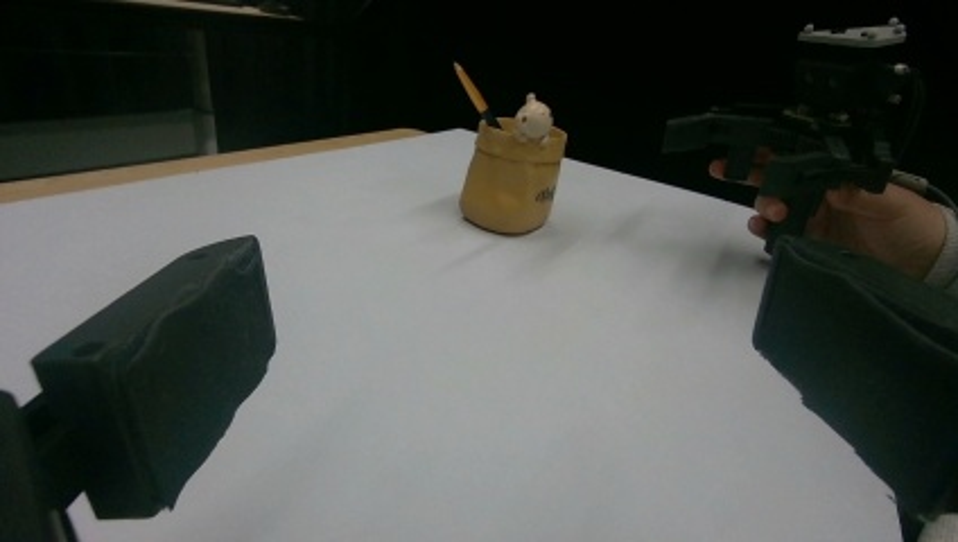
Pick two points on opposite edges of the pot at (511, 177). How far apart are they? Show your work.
Real size: about 7.2 cm
Edge pixels: (498, 233), (520, 141)
Size in pixels = sqrt((520 - 498)^2 + (233 - 141)^2) = 95 px
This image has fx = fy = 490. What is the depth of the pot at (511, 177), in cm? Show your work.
Distance = focal length * real size / size in pixels = 490 * 7.2 / 95 = 37.1 cm
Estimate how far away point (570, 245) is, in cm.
39.9
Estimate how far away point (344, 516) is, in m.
0.161
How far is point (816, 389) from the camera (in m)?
0.074
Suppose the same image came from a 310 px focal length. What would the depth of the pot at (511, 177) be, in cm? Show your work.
Distance = focal length * real size / size in pixels = 310 * 7.2 / 95 = 23.5 cm
